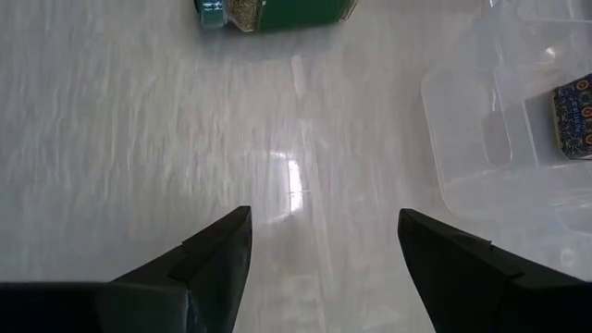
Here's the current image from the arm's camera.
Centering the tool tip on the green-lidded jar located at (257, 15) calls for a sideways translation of 3.6 cm left.
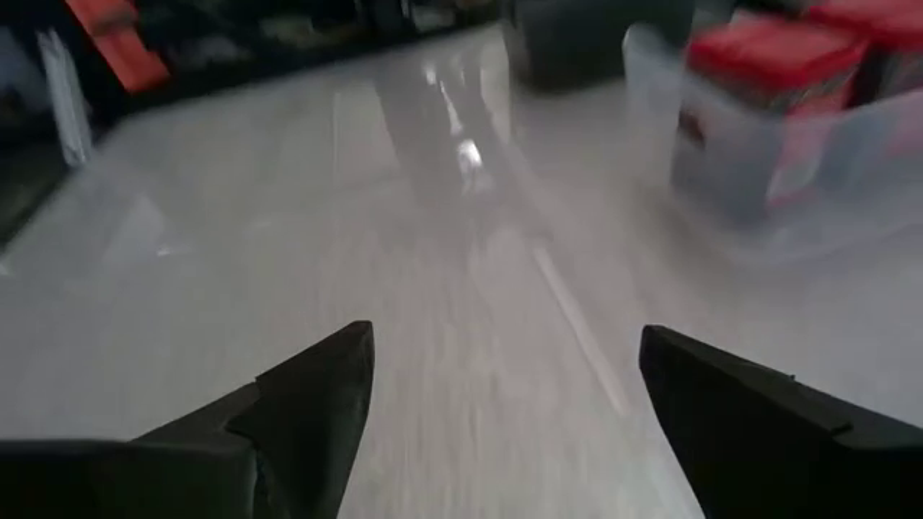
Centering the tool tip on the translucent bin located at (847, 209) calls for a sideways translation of 19.3 cm right.
